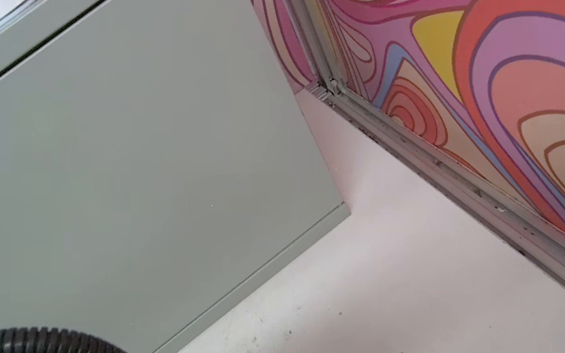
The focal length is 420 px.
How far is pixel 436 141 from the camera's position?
0.581 m

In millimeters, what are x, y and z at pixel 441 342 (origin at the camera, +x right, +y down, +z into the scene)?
(134, 133, 375)

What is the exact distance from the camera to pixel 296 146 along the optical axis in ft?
1.430

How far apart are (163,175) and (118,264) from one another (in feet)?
0.320

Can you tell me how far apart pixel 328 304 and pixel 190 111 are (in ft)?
0.765

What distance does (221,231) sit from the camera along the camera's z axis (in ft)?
1.441

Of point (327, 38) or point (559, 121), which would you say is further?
point (327, 38)

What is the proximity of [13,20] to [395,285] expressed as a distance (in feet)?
1.296

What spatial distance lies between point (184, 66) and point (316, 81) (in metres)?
0.471

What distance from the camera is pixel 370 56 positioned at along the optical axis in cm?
60.6

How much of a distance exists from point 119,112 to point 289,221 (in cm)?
22.1

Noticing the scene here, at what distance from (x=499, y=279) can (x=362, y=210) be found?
15.9 cm

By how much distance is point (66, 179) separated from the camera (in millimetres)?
341

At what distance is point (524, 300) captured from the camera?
372 mm

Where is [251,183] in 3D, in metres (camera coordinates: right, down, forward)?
(-0.034, 0.006, 0.430)

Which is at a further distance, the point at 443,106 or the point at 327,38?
the point at 327,38

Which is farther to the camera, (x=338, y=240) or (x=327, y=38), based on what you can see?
(x=327, y=38)

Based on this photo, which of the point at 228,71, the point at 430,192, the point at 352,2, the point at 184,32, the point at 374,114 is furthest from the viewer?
the point at 374,114

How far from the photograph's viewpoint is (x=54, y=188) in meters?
0.339

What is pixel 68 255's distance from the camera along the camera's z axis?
372 millimetres

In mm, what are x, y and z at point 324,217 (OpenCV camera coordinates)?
(45, 45, 495)

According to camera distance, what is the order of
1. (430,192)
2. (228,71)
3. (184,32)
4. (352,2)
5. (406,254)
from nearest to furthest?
1. (184,32)
2. (228,71)
3. (406,254)
4. (430,192)
5. (352,2)

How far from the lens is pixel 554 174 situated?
0.402 metres
